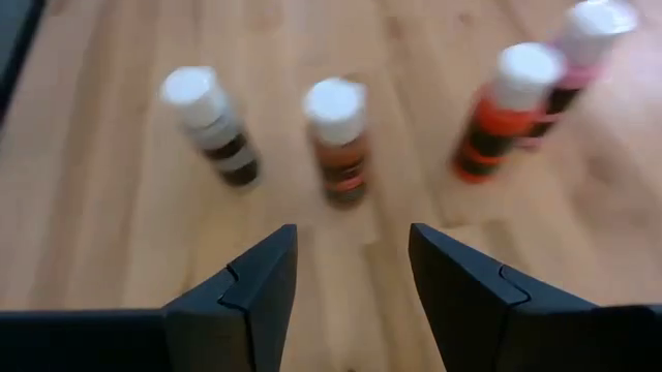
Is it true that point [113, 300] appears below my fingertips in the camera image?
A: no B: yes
B
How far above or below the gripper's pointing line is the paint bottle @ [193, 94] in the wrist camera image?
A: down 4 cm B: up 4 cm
B
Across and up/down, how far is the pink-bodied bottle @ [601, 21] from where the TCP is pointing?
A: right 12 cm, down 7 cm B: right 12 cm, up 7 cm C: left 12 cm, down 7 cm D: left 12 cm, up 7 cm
B
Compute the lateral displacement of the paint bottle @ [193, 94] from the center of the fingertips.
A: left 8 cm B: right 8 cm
A
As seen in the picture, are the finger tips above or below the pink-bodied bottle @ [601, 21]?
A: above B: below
B
